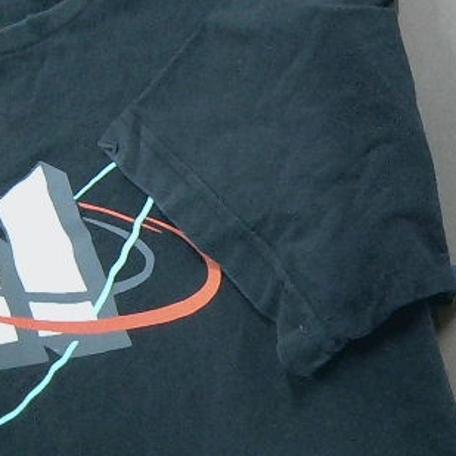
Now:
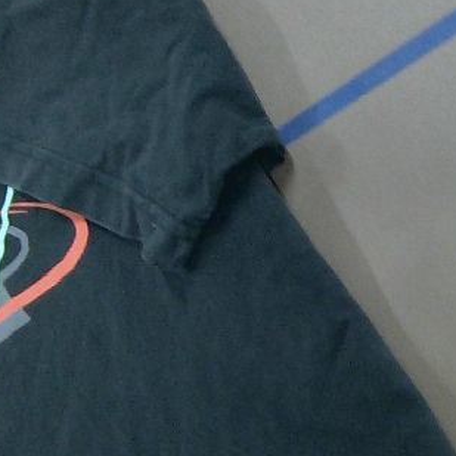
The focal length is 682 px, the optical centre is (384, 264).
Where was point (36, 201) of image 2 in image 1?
[173, 226]
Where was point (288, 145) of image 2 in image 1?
out of view
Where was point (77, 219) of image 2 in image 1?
[212, 265]
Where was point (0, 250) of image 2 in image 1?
[122, 260]
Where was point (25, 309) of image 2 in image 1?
[129, 332]
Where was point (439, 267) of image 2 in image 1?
out of view
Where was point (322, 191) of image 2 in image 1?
out of view
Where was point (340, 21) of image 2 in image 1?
out of view
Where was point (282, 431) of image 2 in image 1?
out of view
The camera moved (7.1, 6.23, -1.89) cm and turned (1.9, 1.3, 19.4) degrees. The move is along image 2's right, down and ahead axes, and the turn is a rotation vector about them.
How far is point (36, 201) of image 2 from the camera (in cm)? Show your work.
In image 1: (173, 226)
Lens distortion: small
Corrected for the turn = (173, 226) rotated by (-1.9, -1.3, -19.4) degrees = (159, 323)
Parallax in x = 159 - 36 = 123 px
Pixels from centre = 159 - 384 = -225 px
Depth = (focal length · move right - pixels from centre · move ahead) / parallax = (682 · 7.1 - (-225) · (-1.89)) / 123 = (4842.2 - 425.25) / 123 = 4416.95 / 123 = 35.9 cm
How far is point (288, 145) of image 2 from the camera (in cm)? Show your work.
In image 1: out of view, so can't triangulate
Estimated depth ≈ 30.0 cm
